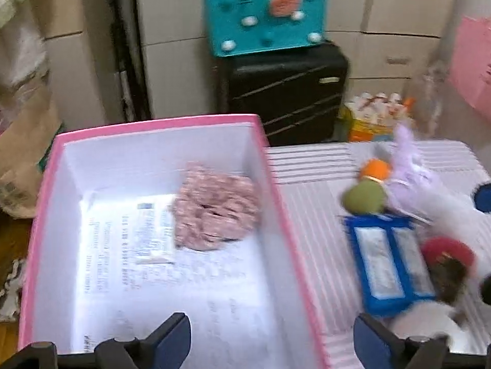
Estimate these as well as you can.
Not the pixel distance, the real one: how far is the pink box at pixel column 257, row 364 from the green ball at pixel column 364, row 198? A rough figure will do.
About 21 centimeters, straight-line.
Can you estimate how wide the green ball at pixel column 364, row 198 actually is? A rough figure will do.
5 centimeters, roughly.
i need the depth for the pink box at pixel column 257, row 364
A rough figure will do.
Looks like 32 centimeters.
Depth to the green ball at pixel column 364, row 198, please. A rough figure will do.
41 centimeters or so.
